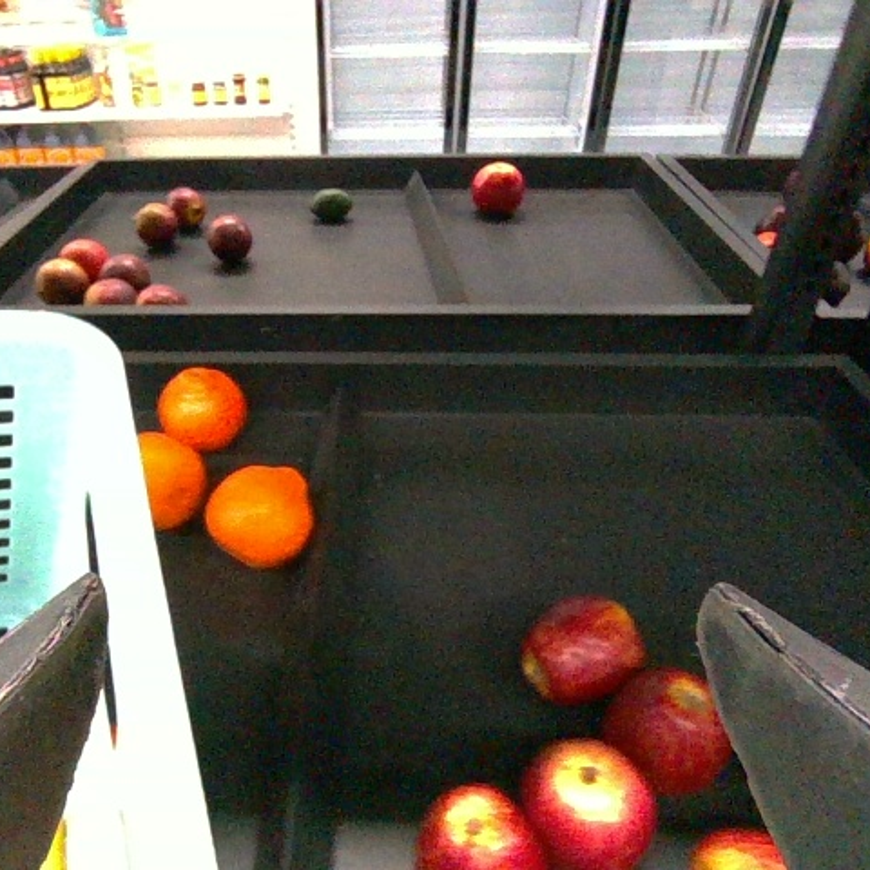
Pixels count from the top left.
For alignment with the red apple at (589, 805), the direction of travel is right.
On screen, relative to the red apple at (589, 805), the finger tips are higher.
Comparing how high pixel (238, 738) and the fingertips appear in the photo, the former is lower.
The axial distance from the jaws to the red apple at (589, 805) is 18.1 cm.
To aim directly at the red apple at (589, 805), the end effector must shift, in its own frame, down.
